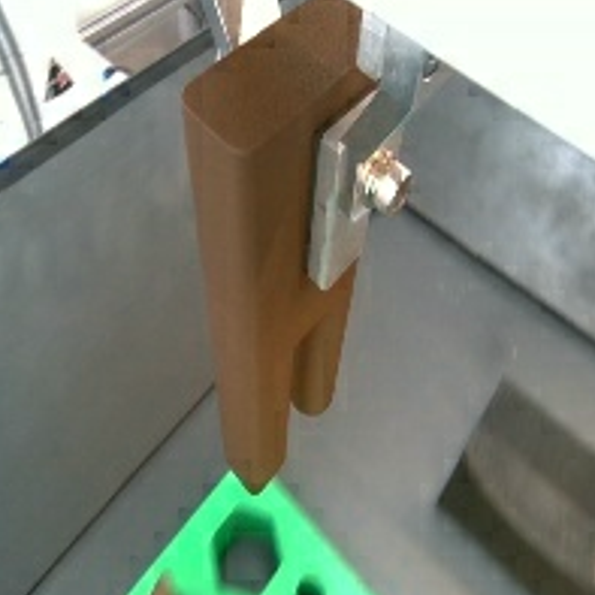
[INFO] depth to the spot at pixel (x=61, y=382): 37 cm
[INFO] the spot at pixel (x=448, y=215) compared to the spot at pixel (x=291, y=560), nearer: the spot at pixel (x=291, y=560)
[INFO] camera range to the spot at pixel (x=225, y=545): 37 cm
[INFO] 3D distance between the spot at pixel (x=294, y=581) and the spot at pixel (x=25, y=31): 47 cm
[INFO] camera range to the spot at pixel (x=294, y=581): 33 cm
